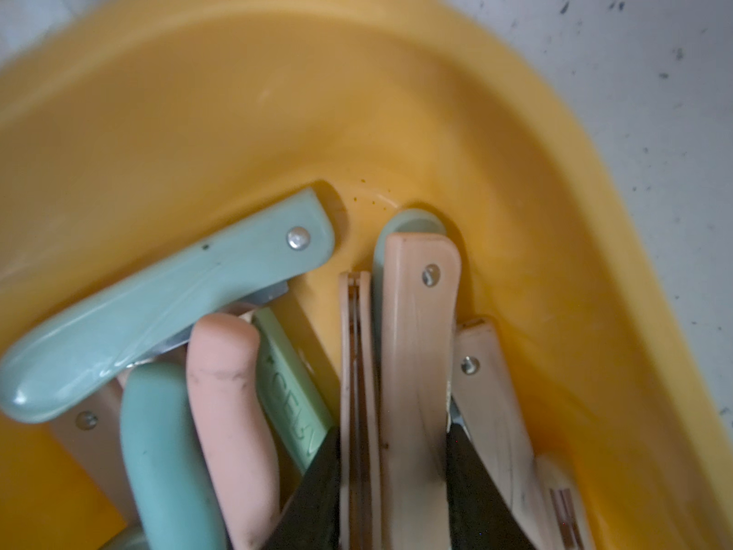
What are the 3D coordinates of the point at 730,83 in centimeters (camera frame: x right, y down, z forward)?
(12.1, -5.9, 9.2)

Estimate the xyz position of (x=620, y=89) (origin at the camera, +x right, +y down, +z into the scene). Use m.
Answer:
(0.084, -0.057, 0.095)

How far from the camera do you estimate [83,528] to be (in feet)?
0.332

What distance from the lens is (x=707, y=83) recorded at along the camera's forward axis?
93 mm

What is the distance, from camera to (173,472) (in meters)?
0.090

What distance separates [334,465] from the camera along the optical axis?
0.079 metres

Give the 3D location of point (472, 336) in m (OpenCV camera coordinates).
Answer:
(0.034, 0.018, 0.096)

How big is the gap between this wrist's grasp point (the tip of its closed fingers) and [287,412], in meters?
0.034

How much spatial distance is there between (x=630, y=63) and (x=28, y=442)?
215 millimetres

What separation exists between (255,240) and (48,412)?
7.1 centimetres

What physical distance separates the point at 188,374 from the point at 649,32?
6.75 inches

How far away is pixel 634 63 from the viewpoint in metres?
0.093

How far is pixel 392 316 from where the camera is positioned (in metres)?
0.087

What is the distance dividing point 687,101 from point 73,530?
231mm

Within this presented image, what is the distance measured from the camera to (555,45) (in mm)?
94

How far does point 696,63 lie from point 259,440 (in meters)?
0.177

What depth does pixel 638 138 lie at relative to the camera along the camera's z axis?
0.315 ft

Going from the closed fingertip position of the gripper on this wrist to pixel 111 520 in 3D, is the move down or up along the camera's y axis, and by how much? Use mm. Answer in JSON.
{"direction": "down", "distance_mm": 24}

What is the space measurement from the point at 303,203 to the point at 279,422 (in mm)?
63

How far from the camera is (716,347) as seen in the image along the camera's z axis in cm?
10.3

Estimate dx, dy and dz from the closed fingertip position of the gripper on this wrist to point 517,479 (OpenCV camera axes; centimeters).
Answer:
(4.2, 1.3, 0.2)

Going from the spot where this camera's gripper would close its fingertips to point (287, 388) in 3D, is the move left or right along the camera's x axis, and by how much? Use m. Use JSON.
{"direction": "left", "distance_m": 0.032}
